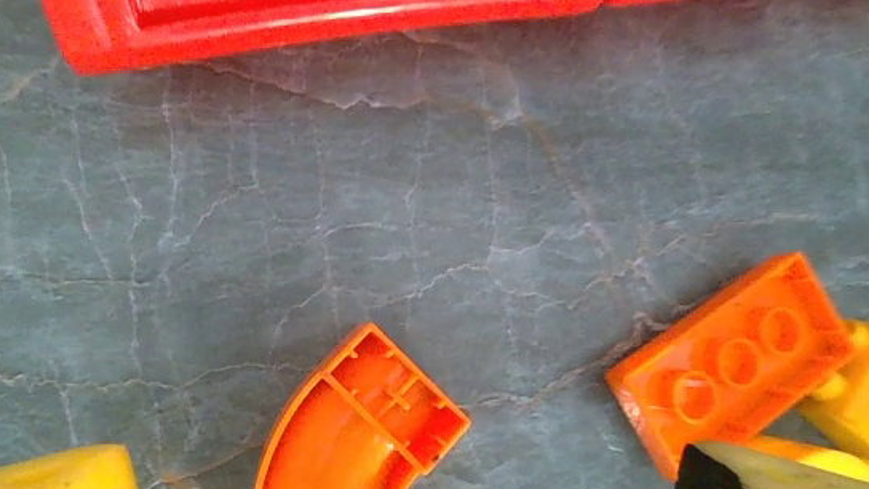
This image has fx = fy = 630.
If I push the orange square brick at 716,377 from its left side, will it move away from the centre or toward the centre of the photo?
away from the centre
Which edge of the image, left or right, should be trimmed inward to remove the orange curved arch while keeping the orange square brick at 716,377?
left
